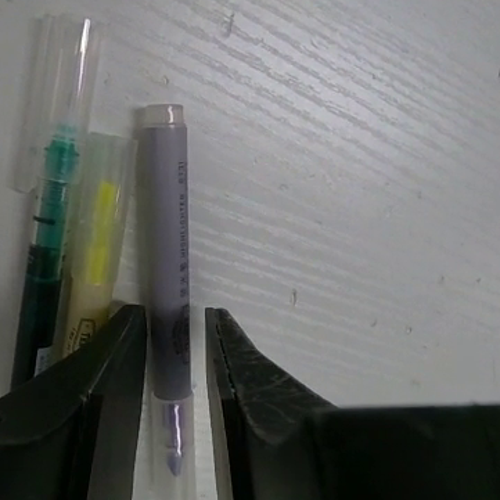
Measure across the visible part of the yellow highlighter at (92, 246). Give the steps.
Actual size: about 1.3 cm
Opposite edges: (72, 244), (121, 250)
Size in pixels = sqrt((121 - 72)^2 + (250 - 244)^2) = 49 px
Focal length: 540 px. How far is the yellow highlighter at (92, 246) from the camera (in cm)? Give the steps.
Depth = focal length * actual size / size in pixels = 540 * 1.3 / 49 = 14.3 cm
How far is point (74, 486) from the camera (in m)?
0.07
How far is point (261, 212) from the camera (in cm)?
15.8
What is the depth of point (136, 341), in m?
0.13
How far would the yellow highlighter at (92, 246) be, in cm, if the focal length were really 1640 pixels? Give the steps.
Depth = focal length * actual size / size in pixels = 1640 * 1.3 / 49 = 43.5 cm
